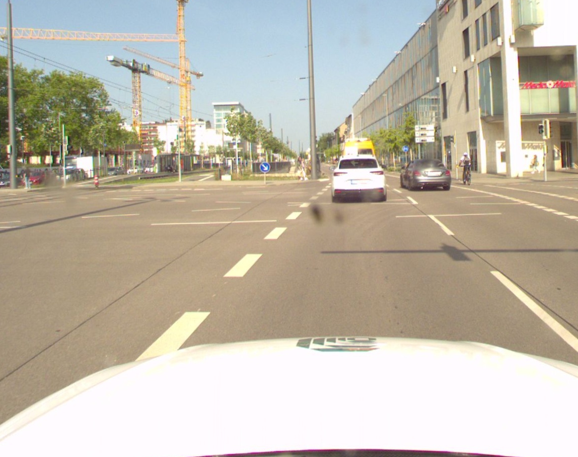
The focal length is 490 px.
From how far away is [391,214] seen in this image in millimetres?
12164

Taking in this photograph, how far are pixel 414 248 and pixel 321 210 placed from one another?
6009 mm

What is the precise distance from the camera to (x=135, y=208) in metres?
16.6

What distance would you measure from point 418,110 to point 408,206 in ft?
168

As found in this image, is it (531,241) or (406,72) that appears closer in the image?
(531,241)

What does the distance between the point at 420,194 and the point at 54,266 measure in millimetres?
13968

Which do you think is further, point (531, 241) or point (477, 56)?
point (477, 56)

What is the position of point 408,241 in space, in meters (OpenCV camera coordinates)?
(2.14, 0.20, 8.58)

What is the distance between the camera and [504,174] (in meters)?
35.9

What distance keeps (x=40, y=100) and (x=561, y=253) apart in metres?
88.6

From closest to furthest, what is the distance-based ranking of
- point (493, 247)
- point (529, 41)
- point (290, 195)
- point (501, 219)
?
point (493, 247) → point (501, 219) → point (290, 195) → point (529, 41)

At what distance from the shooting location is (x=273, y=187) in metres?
27.7

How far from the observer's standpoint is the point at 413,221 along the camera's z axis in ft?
35.5

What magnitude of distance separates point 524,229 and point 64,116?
81.6 m

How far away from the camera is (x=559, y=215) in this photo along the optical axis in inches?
434

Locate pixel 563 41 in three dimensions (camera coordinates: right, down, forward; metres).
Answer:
(19.57, -12.97, 31.61)

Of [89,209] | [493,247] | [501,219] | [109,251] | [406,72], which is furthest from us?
[406,72]

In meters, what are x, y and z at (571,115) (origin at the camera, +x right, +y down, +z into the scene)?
(22.20, -8.63, 35.65)

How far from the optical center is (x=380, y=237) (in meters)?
9.15

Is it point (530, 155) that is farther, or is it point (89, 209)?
point (530, 155)

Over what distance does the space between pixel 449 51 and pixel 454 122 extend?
7088 millimetres

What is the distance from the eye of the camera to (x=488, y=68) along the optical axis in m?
36.1

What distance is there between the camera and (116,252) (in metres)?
8.57
